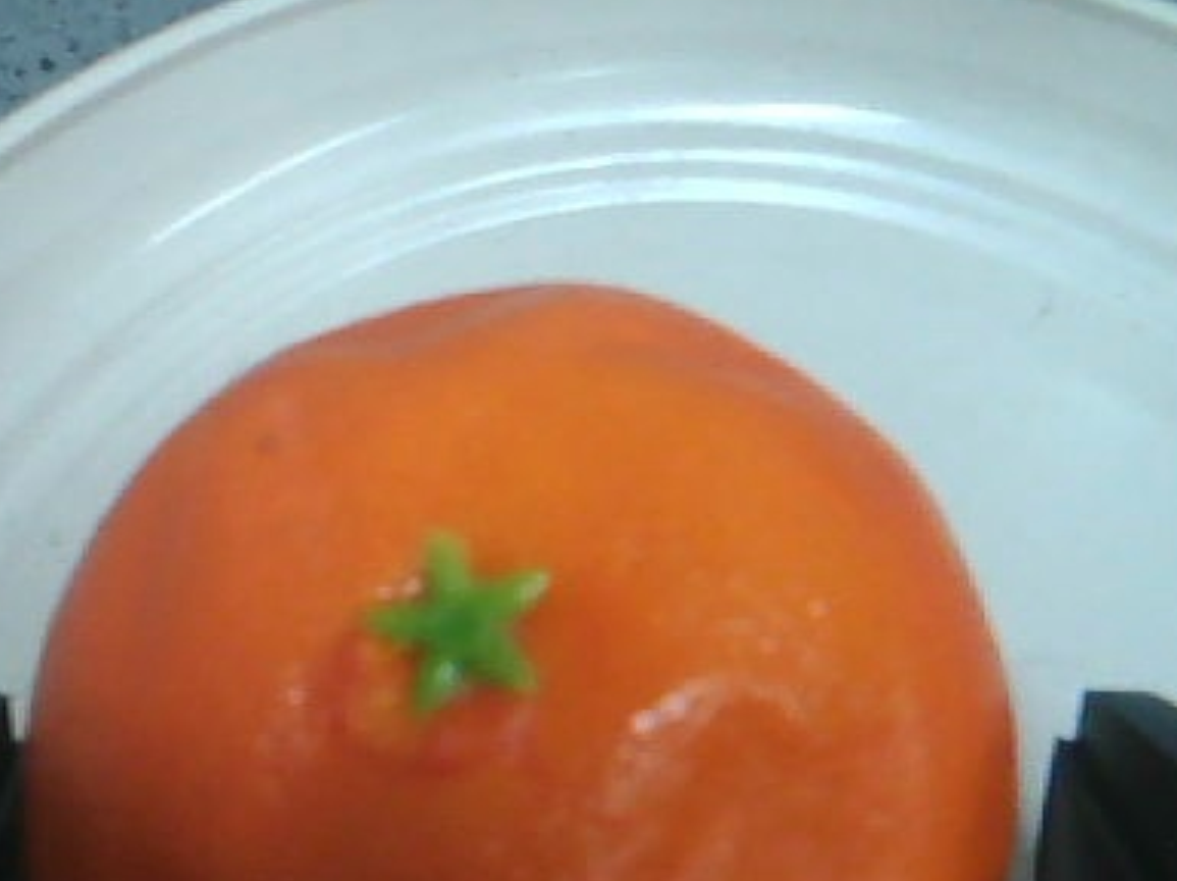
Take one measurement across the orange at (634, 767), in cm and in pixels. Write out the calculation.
Real size ~ 5.8 cm
Edge pixels: (29, 767), (1016, 767)
Apparent size = 1016 - 29 = 987 px
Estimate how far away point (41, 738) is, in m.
0.090
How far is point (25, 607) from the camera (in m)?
0.142
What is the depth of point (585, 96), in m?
0.169
